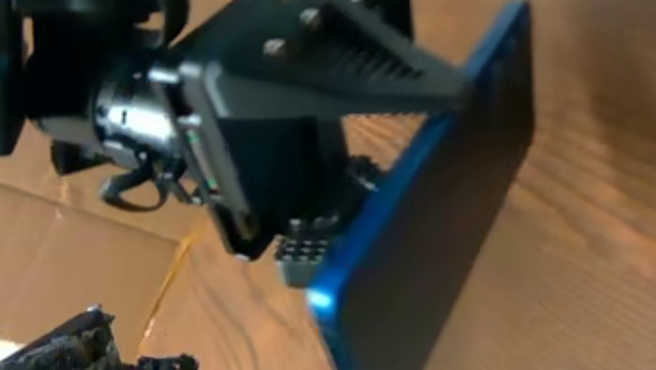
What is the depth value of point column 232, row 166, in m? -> It's about 0.226m away.
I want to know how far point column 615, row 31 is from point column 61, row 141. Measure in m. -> I get 0.325m.
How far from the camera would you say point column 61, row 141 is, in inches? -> Estimated at 11.7in.
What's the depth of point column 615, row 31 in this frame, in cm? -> Depth: 37.1cm.
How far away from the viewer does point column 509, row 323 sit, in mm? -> 367mm, roughly.
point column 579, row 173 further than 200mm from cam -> Yes
